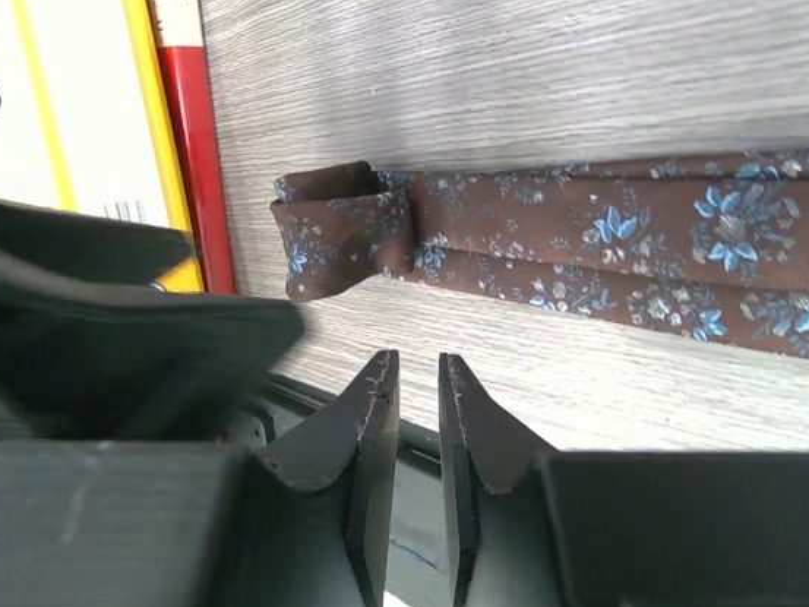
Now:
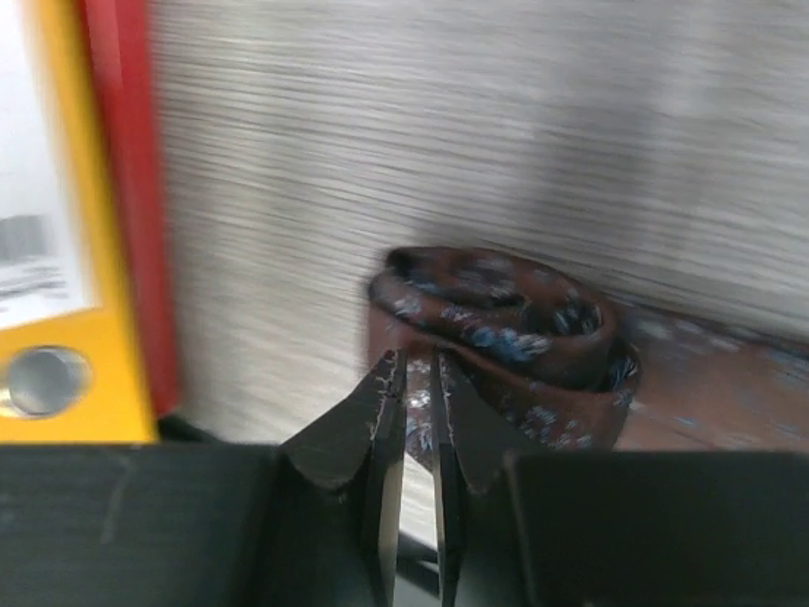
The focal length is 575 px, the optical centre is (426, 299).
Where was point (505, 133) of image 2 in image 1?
[368, 95]
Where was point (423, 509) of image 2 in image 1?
hidden
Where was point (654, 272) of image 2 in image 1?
[450, 155]
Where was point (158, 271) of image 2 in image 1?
[223, 248]
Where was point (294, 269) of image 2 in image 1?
hidden
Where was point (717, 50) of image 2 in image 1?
[442, 15]
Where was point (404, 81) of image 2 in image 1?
[321, 81]
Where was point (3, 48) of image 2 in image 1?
[129, 107]
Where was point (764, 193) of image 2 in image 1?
[482, 86]
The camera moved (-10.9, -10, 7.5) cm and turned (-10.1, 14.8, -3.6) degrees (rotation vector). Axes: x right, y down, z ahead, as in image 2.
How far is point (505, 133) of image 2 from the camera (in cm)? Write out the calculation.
In image 1: (368, 95)
Lens distortion: small
With the camera's turn undone = (368, 95) rotated by (10.1, -14.8, 3.6) degrees = (216, -55)
Disparity in x = 216 - 505 = -289 px
Pixels from centre = 216 - 426 = -210 px
Depth = (focal length * move right - pixels from centre * move ahead) / disparity = (575 * (-10.9) - (-210) * 7.5) / (-289) = (-6267.5 - (-1575)) / (-289) = -4692.5 / (-289) = 16.2 cm
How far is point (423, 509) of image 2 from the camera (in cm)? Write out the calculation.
In image 1: hidden, so can't triangulate
Depth: about 23.5 cm
